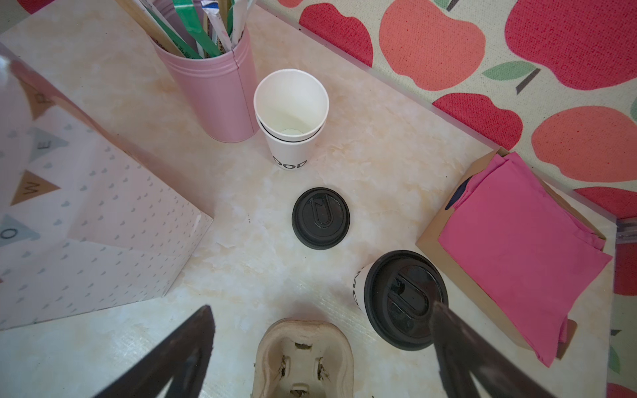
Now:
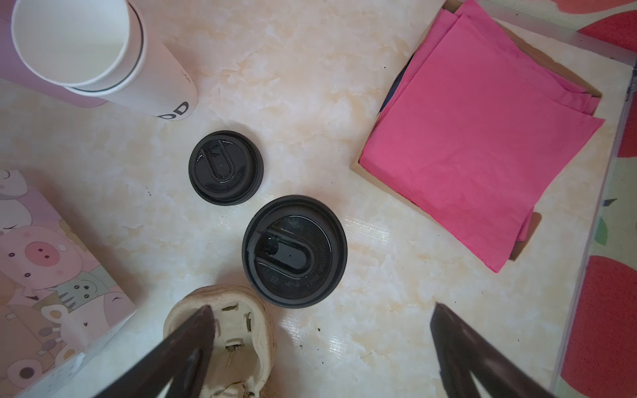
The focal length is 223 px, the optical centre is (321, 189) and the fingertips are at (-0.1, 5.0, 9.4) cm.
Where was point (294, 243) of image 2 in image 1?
[416, 289]
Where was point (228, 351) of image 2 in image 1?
[293, 395]
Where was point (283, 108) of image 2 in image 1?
[370, 184]
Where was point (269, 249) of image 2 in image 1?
[397, 288]
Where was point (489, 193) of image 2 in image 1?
[533, 294]
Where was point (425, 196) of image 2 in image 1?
[484, 283]
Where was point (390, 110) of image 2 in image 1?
[457, 209]
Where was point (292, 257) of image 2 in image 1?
[414, 300]
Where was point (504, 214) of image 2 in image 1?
[546, 315]
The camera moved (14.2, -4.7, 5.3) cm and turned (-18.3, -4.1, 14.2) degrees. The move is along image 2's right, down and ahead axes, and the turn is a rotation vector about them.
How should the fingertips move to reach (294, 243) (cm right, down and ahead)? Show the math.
Same point in image 1: (416, 289)
Lens distortion: small
Without the rotation = (416, 289) rotated by (18.3, 4.1, -14.2) degrees = (441, 188)
Parallax in x = 441 − 294 = 147 px
Pixels from centre = 441 − 321 = 120 px
Depth = (focal length × move right − pixels from centre × move ahead) / parallax = (223 × 14.2 − 120 × 5.3) / 147 = (3166.6 − 636) / 147 = 2530.6 / 147 = 17.2 cm
Right of the camera ≈ -2.1 cm
Down from the camera ≈ 3.9 cm
From the fingertips = (right, down, depth) − fingertips = (-2.1, 3.9, 17.2) − (-0.1, 5.0, 9.4) = (-2.0, -1.1, 7.8) cm
Would the fingertips close on that exact spot? no
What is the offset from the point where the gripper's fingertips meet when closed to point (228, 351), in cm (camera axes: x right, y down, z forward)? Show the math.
Same point in image 1: (293, 395)
Lens distortion: small
Without the rotation = (293, 395) rotated by (18.3, 4.1, -14.2) degrees = (347, 290)
Parallax in x = 347 − 228 = 119 px
Pixels from centre = 347 − 321 = 26 px
Depth = (focal length × move right − pixels from centre × move ahead) / parallax = (223 × 14.2 − 26 × 5.3) / 119 = (3166.6 − 137.8) / 119 = 3028.8 / 119 = 25.5 cm
Right of the camera ≈ -10.7 cm
Down from the camera ≈ 17.4 cm
From the fingertips = (right, down, depth) − fingertips = (-10.7, 17.4, 25.5) − (-0.1, 5.0, 9.4) = (-10.6, 12.4, 16.1) cm
Would the fingertips close on that exact spot? no
